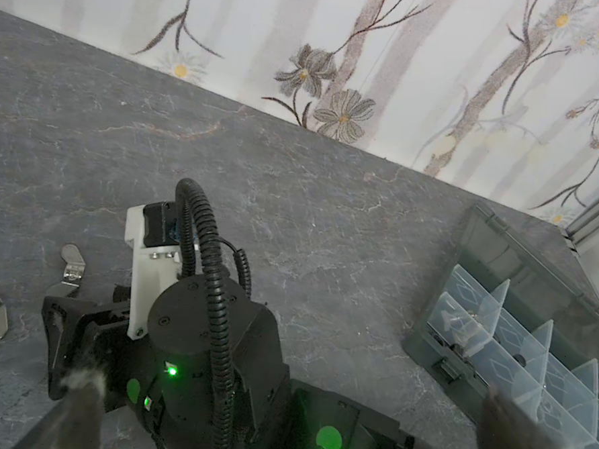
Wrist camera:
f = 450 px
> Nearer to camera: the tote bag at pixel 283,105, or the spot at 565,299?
not in frame
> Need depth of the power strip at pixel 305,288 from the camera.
power strip not visible
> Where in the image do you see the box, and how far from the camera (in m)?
442,360, 0.546 m
